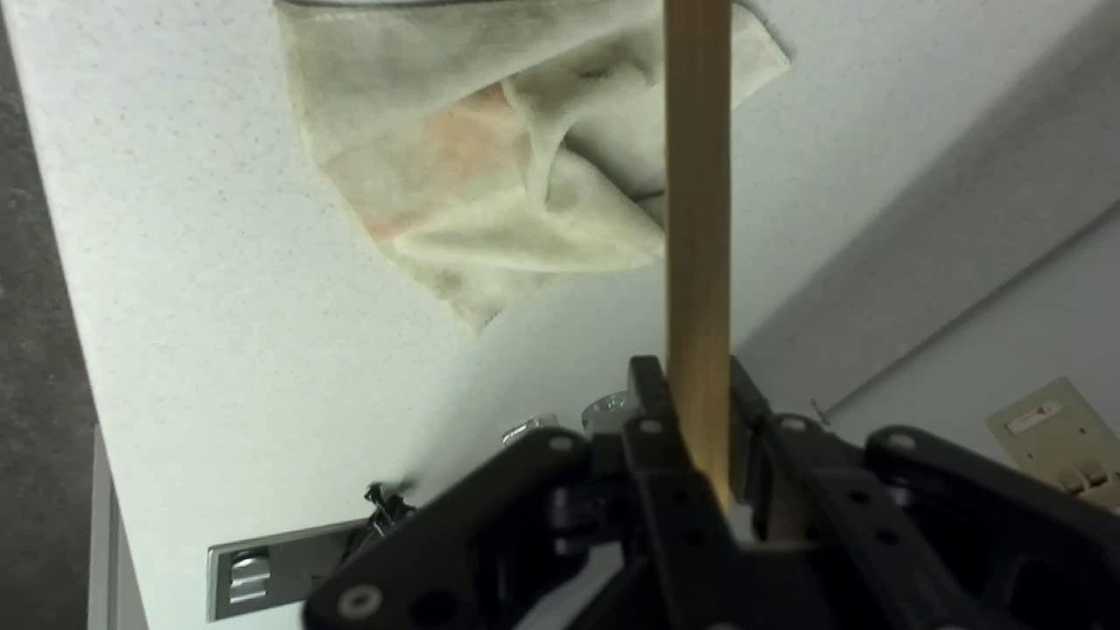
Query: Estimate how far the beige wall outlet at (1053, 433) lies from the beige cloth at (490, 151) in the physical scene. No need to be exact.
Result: 48 centimeters
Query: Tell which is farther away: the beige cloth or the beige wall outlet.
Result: the beige wall outlet
